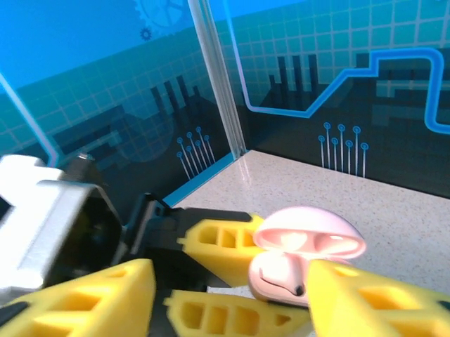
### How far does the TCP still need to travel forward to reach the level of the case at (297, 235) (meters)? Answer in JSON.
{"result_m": 0.027}

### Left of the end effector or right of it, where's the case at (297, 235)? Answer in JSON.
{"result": "right"}

